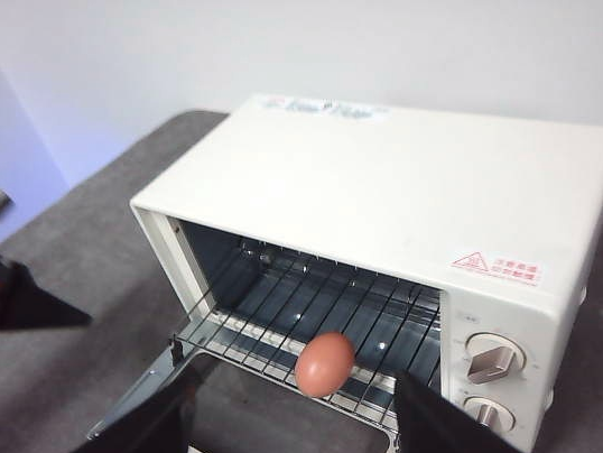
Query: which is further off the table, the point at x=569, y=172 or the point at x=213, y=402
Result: point at x=569, y=172
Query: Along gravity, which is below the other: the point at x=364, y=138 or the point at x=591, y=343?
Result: point at x=591, y=343
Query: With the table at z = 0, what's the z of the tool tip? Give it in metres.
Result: 0.331
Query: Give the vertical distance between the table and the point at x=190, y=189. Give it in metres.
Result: 0.203
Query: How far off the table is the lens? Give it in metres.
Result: 0.434
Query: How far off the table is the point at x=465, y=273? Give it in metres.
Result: 0.202
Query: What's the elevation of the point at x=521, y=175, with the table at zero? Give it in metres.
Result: 0.201
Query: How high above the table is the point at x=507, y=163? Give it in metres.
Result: 0.202
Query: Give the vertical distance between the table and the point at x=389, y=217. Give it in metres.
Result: 0.202
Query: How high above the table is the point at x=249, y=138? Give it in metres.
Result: 0.203
